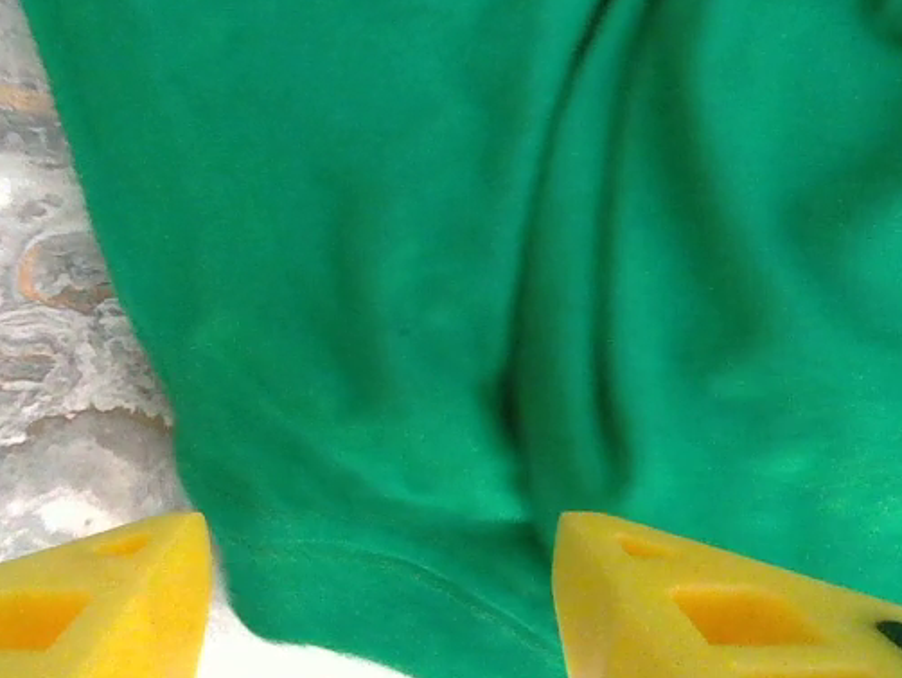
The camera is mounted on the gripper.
[request] Robot, is the green cloth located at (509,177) under 50 millimetres from your finger tips?
[reply] No
